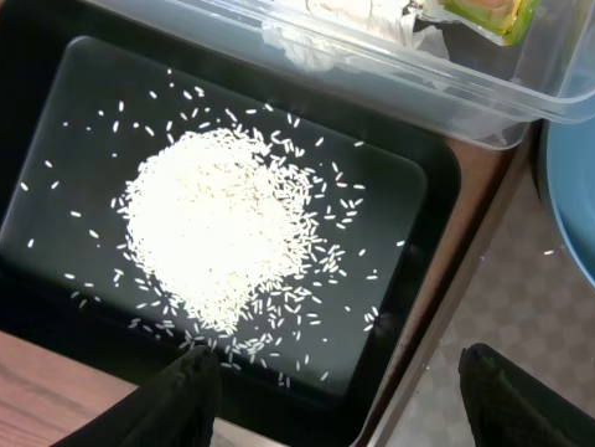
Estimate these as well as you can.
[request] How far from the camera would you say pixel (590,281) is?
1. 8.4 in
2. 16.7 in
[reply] 1.
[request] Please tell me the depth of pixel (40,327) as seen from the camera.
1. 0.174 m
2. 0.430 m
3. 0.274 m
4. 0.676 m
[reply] 3.
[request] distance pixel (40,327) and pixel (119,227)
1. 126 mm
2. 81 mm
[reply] 2.
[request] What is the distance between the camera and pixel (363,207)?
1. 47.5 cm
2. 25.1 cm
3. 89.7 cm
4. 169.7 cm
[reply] 2.
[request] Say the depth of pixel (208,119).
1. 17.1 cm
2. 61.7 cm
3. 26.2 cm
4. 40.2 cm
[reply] 3.
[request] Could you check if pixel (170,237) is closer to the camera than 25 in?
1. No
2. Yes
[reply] 2.
